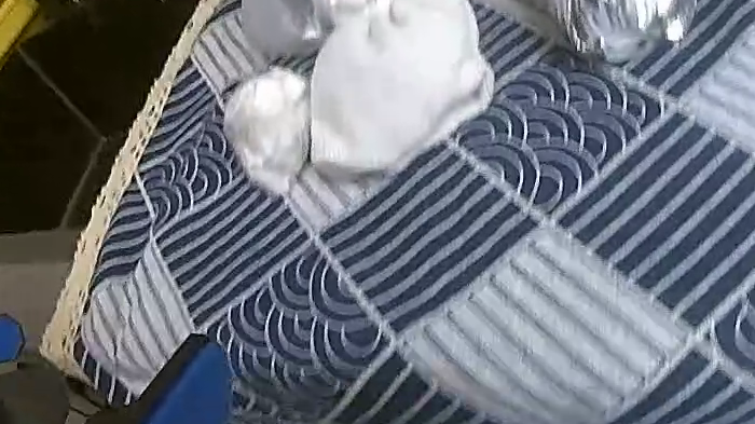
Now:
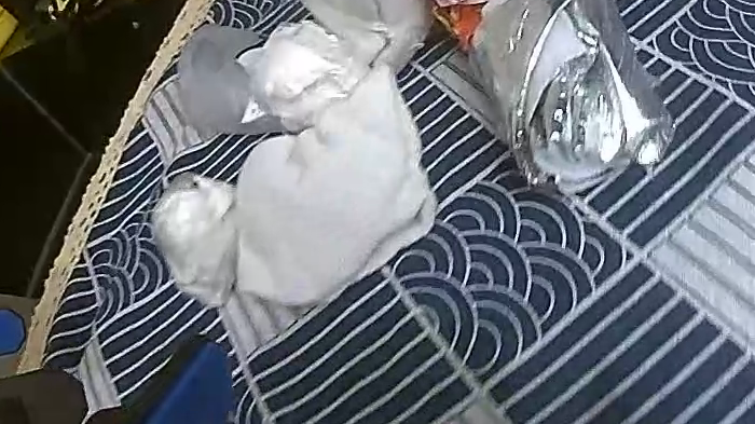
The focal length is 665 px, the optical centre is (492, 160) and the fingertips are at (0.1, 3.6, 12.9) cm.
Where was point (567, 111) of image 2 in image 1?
out of view
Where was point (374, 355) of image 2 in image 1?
[445, 208]
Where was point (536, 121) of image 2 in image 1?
out of view
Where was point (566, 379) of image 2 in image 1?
[625, 201]
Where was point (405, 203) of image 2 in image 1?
[468, 76]
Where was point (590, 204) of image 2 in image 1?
[629, 72]
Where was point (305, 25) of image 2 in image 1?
out of view
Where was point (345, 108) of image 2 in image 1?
out of view
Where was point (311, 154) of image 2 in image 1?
[384, 33]
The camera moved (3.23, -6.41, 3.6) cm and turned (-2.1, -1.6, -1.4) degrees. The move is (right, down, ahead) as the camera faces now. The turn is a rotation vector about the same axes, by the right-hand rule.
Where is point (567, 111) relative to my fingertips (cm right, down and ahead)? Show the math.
Same point in image 1: out of view, so can't triangulate
Depth by eye ≈ 22.2 cm
Right of the camera = (x − centre x) × depth ÷ focal length = (567 − 492) × 22.2 ÷ 665 = 2.5 cm
Down from the camera = (y − centre y) × depth ÷ focal length = (111 − 160) × 22.2 ÷ 665 = -1.6 cm
From the fingertips = (right, down, depth) − fingertips = (2.5, -1.6, 22.2) − (0.1, 3.6, 12.9) = (2.4, -5.2, 9.3) cm
Would the fingertips close on that exact spot? no
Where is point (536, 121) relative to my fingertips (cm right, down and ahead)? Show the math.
Same point in image 1: out of view, so can't triangulate
Depth by eye ≈ 22.5 cm
Right of the camera = (x − centre x) × depth ÷ focal length = (536 − 492) × 22.5 ÷ 665 = 1.5 cm
Down from the camera = (y − centre y) × depth ÷ focal length = (121 − 160) × 22.5 ÷ 665 = -1.3 cm
From the fingertips = (right, down, depth) − fingertips = (1.5, -1.3, 22.5) − (0.1, 3.6, 12.9) = (1.4, -4.9, 9.6) cm
Would the fingertips close on that exact spot? no
